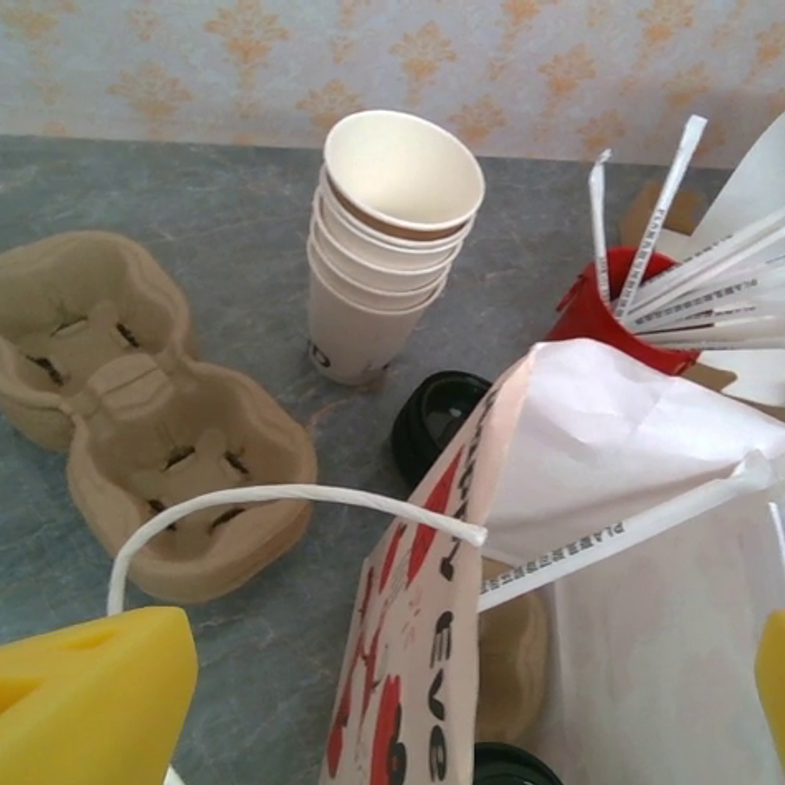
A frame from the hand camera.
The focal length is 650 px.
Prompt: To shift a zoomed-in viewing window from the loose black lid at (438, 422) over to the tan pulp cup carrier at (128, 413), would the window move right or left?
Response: left

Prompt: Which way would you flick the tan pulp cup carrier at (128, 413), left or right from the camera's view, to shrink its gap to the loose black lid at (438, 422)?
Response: right

